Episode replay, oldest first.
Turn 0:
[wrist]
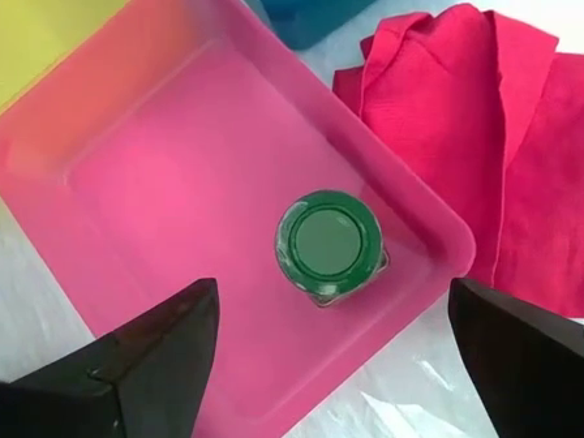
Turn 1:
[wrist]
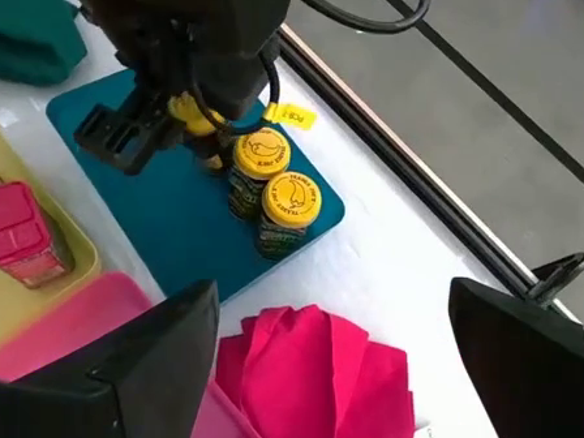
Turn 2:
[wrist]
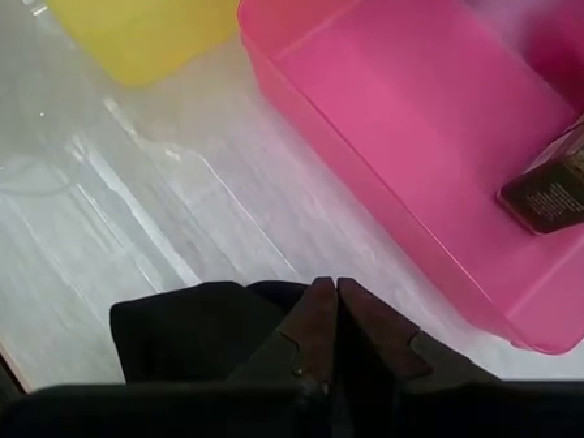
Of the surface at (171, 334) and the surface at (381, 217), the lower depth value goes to the surface at (171, 334).
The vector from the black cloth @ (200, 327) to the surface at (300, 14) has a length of 21.3 cm.
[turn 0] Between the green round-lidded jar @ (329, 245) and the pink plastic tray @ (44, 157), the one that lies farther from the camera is the pink plastic tray.
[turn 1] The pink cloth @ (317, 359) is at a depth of 38.5 cm.
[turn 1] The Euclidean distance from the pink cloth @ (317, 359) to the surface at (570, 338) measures 33.3 cm.
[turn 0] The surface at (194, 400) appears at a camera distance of 8.9 cm.
